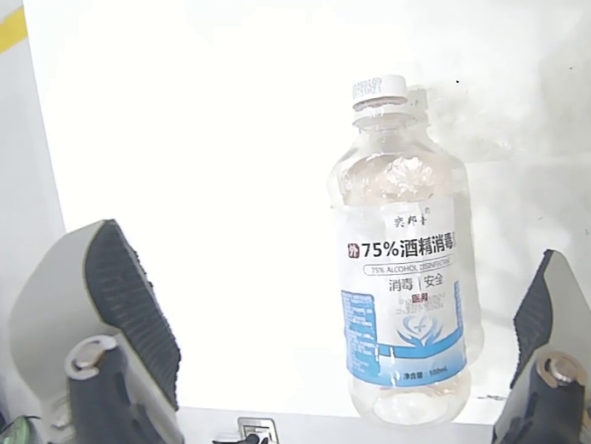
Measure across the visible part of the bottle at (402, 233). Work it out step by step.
Physical size ≈ 17.3 cm
Opposite edges: (387, 75), (422, 424)
Apparent size = √((422 - 387)² + (424 - 75)²) = 351 px
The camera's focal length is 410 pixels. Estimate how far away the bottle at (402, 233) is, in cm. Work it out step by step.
Depth = focal length × physical size / apparent size = 410 × 17.3 / 351 = 20.2 cm
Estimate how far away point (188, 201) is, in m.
0.307
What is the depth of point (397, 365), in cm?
19.7
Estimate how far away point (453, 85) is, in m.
0.228
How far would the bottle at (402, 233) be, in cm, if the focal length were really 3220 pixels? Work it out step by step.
Depth = focal length × physical size / apparent size = 3220 × 17.3 / 351 = 158.7 cm
